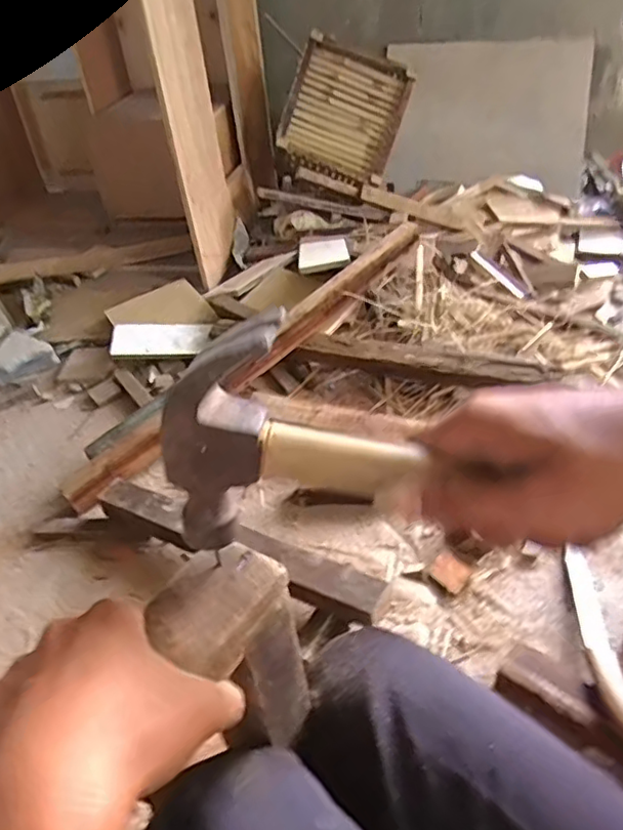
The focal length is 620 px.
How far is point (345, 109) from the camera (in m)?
1.698
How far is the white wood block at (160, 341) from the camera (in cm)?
143.9
